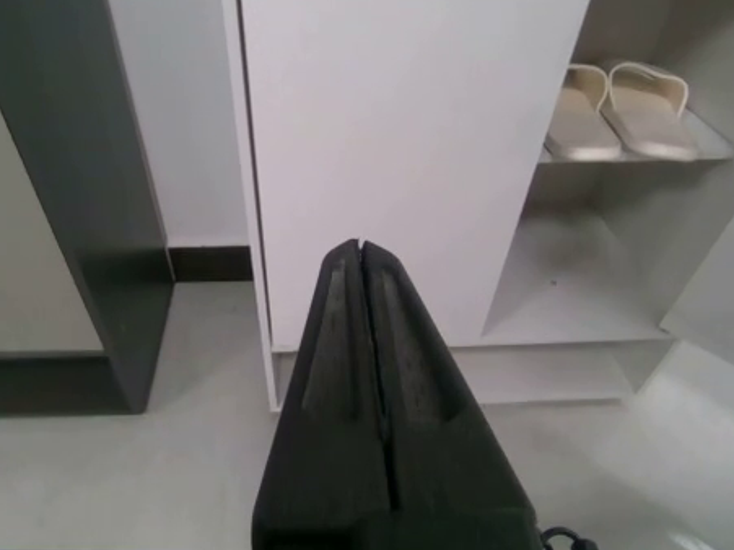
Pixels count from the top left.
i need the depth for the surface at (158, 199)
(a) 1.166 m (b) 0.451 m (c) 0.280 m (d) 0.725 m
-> d
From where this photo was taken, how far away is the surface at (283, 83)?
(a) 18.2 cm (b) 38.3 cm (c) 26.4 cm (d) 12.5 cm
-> b
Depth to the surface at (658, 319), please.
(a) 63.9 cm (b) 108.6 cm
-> a
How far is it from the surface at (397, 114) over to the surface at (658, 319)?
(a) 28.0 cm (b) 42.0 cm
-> b
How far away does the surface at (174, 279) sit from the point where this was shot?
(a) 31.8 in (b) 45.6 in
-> a
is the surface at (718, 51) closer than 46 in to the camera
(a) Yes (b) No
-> a
